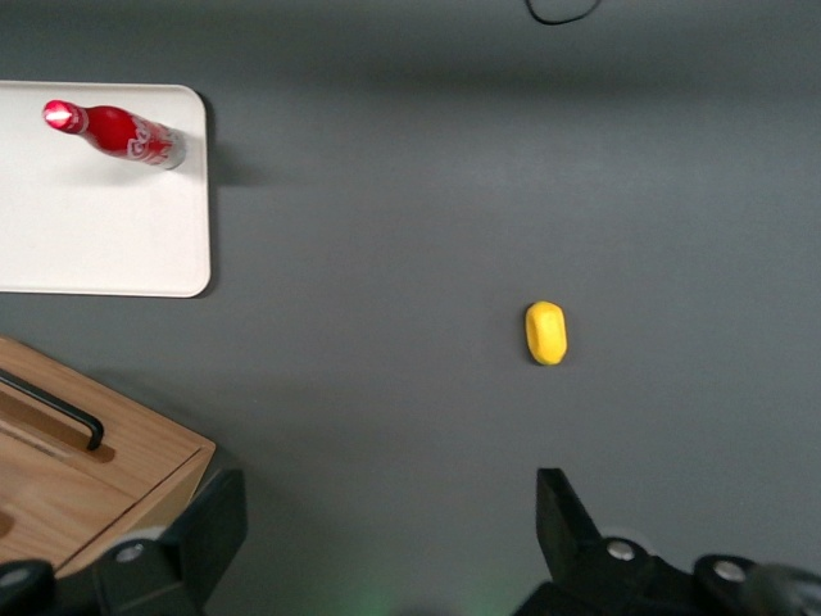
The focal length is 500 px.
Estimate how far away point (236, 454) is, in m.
0.685
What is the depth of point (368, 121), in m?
0.619
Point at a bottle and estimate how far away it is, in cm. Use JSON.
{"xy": [116, 131], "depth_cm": 49.9}
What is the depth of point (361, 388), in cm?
67.0
